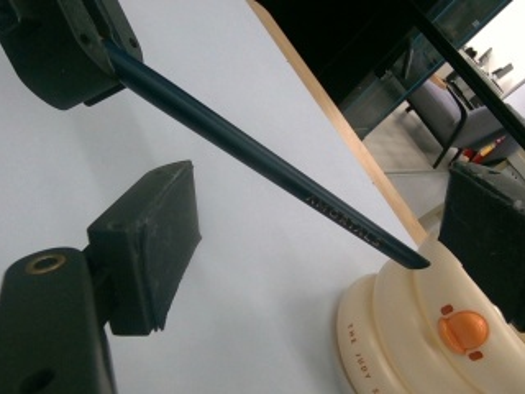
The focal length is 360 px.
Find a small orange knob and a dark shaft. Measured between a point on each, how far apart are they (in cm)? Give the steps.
Small orange knob: at (465, 325), depth ≈ 16.2 cm
Dark shaft: at (138, 77), depth ≈ 9.6 cm
Difference in the image plane ≈ 15.0 cm
Depth difference = 16.2 − 9.6 = 6.6 cm
Straight-line distance = √(difference in the image plane² + depth difference²) = √(15.0² + 6.6²) = 16.4 cm
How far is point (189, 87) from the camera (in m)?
0.29
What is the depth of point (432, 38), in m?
1.08
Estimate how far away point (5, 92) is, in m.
0.18
